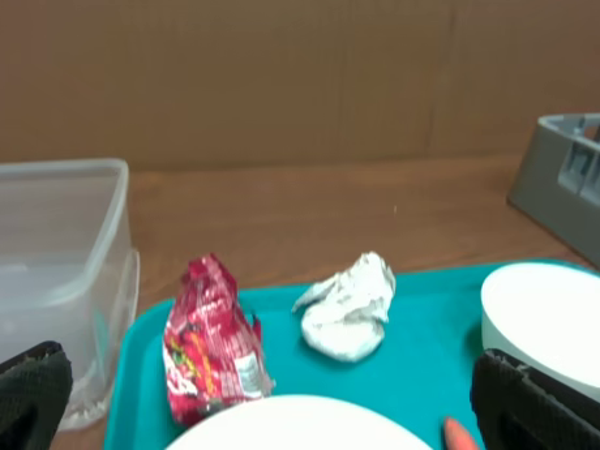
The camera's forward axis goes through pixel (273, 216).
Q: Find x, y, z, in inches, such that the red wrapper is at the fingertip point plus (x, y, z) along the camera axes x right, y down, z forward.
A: (-1.5, 2.4, 7.2)
